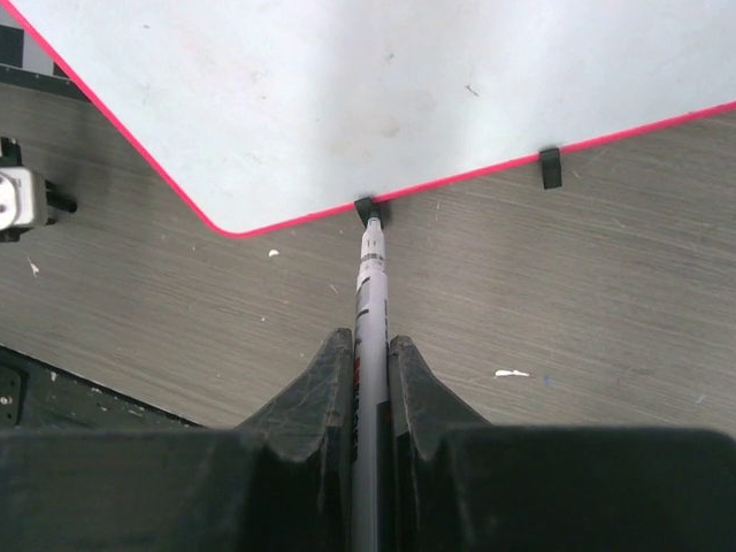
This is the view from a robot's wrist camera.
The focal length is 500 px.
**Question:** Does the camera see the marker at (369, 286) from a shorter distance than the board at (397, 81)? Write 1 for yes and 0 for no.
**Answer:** 1

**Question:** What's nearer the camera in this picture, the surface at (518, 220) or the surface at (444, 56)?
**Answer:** surface at (444, 56)

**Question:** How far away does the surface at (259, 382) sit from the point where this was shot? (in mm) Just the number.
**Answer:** 479

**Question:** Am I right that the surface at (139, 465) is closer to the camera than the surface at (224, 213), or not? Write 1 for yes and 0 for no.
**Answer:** 1

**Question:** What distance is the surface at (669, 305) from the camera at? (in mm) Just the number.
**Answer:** 370

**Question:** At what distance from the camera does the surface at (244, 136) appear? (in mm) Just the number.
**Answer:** 351

